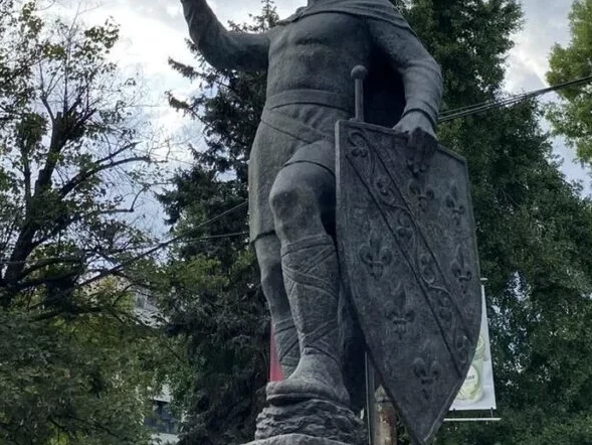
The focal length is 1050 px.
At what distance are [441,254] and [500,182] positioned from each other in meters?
16.6

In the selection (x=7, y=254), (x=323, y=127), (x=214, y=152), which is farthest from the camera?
(x=214, y=152)

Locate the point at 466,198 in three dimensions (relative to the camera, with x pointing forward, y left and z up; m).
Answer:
(4.85, -0.79, 0.11)

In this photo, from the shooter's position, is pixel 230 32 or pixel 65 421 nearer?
pixel 230 32

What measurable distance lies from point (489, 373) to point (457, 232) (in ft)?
32.4

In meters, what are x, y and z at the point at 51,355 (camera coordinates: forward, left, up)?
(15.95, 3.62, -1.98)

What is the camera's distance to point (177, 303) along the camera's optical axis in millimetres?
18749

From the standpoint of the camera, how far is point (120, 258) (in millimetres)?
17902

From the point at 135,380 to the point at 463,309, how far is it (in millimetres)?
14861

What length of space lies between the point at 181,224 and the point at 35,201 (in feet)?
15.5

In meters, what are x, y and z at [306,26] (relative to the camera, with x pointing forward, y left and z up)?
(4.99, -0.05, 0.93)

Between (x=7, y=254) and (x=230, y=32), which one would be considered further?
(x=7, y=254)

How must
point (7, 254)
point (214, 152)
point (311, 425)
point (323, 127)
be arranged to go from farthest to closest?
point (214, 152)
point (7, 254)
point (323, 127)
point (311, 425)

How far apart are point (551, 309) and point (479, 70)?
4738 millimetres

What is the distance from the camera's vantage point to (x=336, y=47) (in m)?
4.91

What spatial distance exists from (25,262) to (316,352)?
1376cm

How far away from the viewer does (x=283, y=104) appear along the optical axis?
4.87 metres

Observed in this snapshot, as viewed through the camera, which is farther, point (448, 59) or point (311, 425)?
point (448, 59)

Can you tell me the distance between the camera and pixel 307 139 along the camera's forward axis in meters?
4.70

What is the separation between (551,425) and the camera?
1786 cm

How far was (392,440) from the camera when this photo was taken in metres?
12.4

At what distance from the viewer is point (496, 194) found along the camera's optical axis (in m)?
20.6

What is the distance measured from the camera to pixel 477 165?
1992cm
